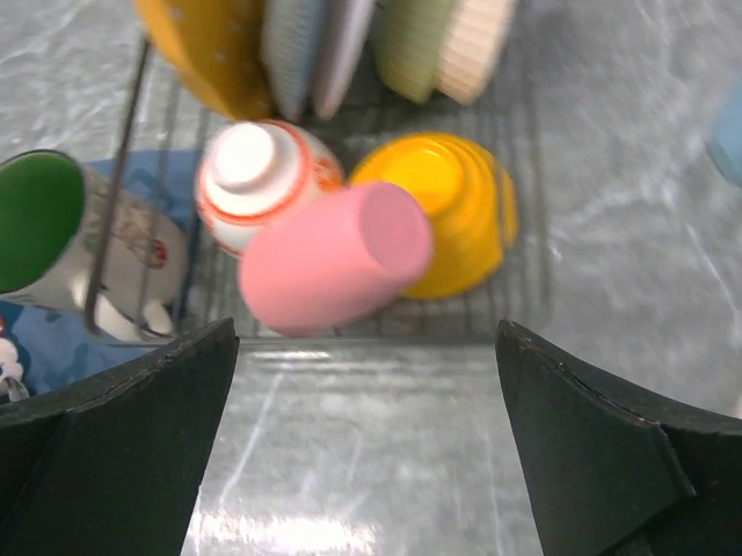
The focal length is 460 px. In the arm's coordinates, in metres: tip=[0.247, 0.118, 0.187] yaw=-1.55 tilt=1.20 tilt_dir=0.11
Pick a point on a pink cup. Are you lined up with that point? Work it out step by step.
Pink cup: at (339, 257)
Spot straight below the gripper: (433, 379)
Error right in the picture ≈ -0.029 m
Error up in the picture ≈ 0.048 m
Picture right, in the arm's axes = (cos(yaw), sin(yaw)) = (cos(-1.55), sin(-1.55)) = (0.021, -1.000)
Picture up, in the arm's axes = (-sin(yaw), cos(yaw)) = (1.000, 0.021)
Move = error right · picture right + error up · picture up = -0.029 · (0.021, -1.000) + 0.048 · (1.000, 0.021) = (0.047, 0.030) m
Goal = tip + move = (0.247, 0.118) + (0.047, 0.030) = (0.294, 0.148) m
Distance to move = √(0.047² + 0.030²) = 0.056 m
Lined up (within 0.02 m)? 0.056 ≥ 0.02, so no
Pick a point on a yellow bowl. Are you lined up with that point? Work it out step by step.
Yellow bowl: at (210, 39)
Spot straight below the gripper: (433, 379)
Error right in the picture ≈ -0.132 m
Error up in the picture ≈ 0.222 m
Picture right, in the arm's axes = (cos(yaw), sin(yaw)) = (cos(-1.55), sin(-1.55)) = (0.021, -1.000)
Picture up, in the arm's axes = (-sin(yaw), cos(yaw)) = (1.000, 0.021)
Move = error right · picture right + error up · picture up = -0.132 · (0.021, -1.000) + 0.222 · (1.000, 0.021) = (0.219, 0.137) m
Goal = tip + move = (0.247, 0.118) + (0.219, 0.137) = (0.466, 0.255) m
Distance to move = √(0.219² + 0.137²) = 0.258 m
Lined up (within 0.02 m)? 0.258 ≥ 0.02, so no
